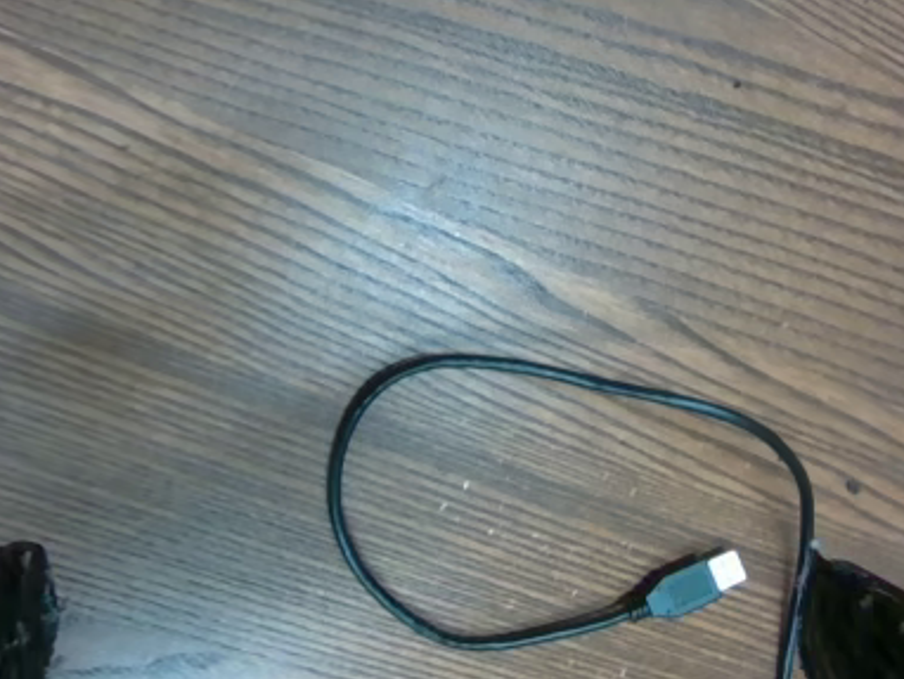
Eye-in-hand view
Only counting the approach direction, the pale plug at (x=699, y=580) is forward of the fingertip plane by 5.8 in.
To line up with the pale plug at (x=699, y=580), the gripper must shift right.
